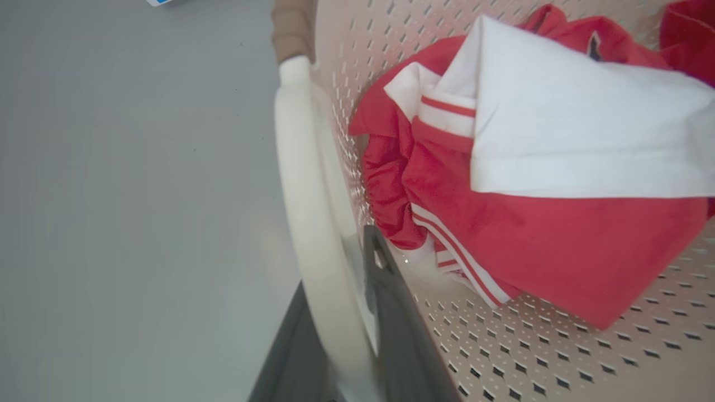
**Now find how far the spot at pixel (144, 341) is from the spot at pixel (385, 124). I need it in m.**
They're about 0.415m apart.

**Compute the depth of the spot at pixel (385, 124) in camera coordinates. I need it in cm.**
It's 15.8cm away.

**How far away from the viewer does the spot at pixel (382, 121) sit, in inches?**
About 6.2in from the camera.

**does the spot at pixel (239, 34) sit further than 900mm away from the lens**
no

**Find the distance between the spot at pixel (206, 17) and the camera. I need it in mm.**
The spot at pixel (206, 17) sits about 396mm away.

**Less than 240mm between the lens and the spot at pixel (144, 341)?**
no

